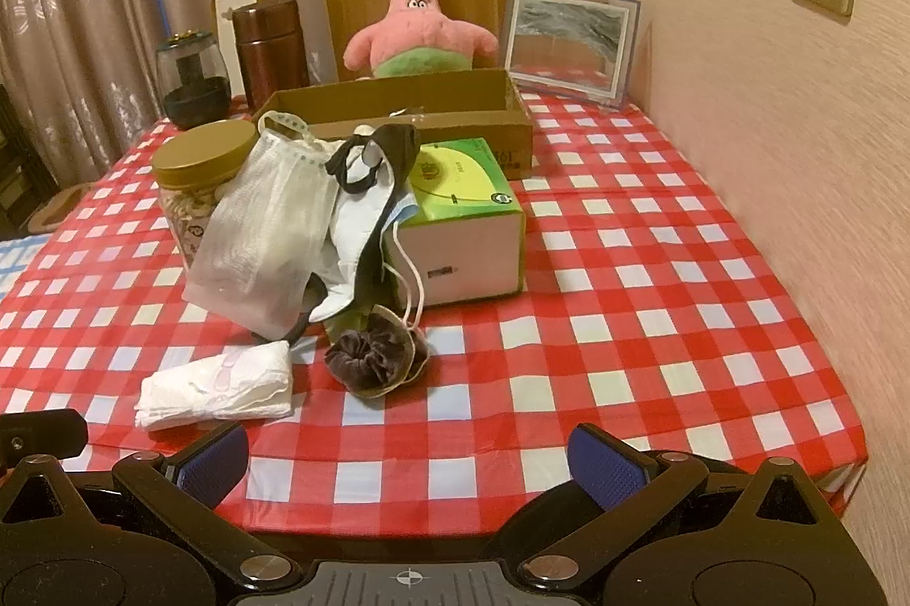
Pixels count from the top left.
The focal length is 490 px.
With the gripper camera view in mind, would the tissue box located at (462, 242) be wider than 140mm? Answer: no
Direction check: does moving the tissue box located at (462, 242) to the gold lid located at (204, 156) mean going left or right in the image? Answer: left
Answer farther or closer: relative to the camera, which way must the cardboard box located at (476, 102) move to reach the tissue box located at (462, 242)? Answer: closer
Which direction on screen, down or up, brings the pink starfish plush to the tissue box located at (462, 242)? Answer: down
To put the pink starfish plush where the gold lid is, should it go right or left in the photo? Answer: left
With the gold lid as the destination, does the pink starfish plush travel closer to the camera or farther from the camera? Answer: closer
